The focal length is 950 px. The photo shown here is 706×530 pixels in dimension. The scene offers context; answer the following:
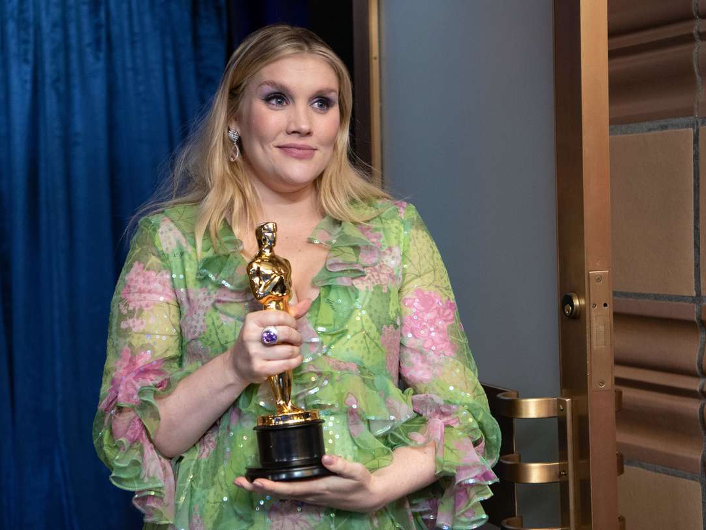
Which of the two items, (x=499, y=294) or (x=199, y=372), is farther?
(x=499, y=294)

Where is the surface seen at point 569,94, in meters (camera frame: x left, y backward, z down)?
(-0.39, -1.72, -0.31)

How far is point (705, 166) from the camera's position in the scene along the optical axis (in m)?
1.85

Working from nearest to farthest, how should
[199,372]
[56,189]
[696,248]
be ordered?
[199,372] < [696,248] < [56,189]

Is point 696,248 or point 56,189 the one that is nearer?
point 696,248

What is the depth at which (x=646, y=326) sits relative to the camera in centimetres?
198

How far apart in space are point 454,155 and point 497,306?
1.22 feet

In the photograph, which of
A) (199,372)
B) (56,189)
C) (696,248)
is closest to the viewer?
(199,372)

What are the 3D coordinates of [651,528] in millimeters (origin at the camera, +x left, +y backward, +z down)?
(-621, -1986, 548)

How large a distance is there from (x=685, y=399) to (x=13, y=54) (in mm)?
1664

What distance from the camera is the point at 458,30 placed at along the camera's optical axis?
216 centimetres

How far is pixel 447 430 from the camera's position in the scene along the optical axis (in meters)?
1.62

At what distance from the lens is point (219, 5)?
2.44 metres

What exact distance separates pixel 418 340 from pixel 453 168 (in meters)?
0.64

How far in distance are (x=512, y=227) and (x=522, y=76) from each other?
314 millimetres

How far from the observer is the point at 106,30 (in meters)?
2.31

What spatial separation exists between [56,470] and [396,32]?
4.44ft

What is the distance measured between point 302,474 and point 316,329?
306mm

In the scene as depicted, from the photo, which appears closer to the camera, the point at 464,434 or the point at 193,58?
the point at 464,434

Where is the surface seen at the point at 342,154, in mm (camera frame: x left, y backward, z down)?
(20, -1847, -215)

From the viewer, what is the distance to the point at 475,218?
2141 millimetres

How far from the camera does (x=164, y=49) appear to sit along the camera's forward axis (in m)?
2.40

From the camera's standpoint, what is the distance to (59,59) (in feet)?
7.39
